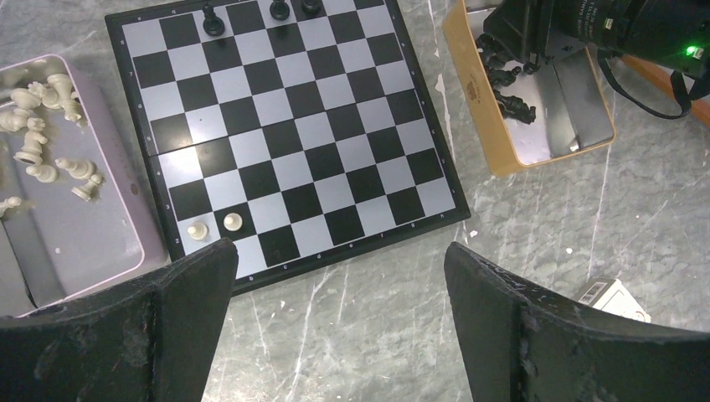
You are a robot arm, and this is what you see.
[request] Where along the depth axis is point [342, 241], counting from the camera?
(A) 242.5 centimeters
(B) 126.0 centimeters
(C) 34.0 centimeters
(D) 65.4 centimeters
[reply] C
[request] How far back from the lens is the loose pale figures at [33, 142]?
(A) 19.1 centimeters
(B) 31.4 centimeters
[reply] B
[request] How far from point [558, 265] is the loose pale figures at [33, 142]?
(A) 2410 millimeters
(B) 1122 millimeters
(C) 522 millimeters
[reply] C
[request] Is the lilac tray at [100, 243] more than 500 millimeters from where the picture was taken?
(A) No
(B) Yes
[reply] A
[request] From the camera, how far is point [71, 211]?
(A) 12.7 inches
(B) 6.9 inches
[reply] A
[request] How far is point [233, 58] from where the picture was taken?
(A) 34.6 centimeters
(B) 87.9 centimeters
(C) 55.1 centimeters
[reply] A
